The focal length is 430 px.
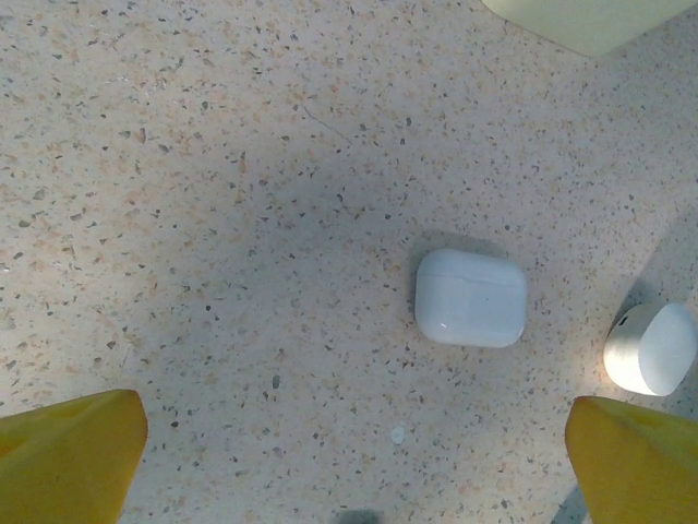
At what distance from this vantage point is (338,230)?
0.643 ft

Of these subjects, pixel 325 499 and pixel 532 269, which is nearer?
pixel 325 499

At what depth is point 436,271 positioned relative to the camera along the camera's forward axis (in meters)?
0.193

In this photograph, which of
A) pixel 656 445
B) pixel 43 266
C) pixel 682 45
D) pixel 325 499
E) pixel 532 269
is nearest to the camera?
pixel 656 445

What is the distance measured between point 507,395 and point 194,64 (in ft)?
0.717

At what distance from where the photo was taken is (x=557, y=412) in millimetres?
234

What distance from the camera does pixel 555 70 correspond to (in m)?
0.264

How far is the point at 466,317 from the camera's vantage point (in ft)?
0.639

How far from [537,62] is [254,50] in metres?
0.174

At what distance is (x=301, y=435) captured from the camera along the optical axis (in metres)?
0.179

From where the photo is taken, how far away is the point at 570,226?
25.4 cm

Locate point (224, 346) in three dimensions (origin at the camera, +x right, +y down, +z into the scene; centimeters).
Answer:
(-5.0, 3.4, 17.1)

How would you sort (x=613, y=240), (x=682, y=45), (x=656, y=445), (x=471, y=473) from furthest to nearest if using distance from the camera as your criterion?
(x=682, y=45) > (x=613, y=240) > (x=471, y=473) > (x=656, y=445)

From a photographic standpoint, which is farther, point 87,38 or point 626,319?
point 626,319

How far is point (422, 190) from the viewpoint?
21.6 centimetres

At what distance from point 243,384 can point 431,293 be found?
0.090 metres

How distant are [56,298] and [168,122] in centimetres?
8.0

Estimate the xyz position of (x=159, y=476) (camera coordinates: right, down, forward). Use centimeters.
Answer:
(-7.1, 8.1, 15.8)

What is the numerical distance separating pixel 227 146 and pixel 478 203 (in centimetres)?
13.2

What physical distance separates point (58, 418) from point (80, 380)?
0.301 ft

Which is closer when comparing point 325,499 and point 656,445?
point 656,445

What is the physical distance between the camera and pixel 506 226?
23.5 cm

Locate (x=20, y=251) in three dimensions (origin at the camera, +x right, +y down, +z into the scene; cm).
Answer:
(-11.6, -0.3, 14.9)
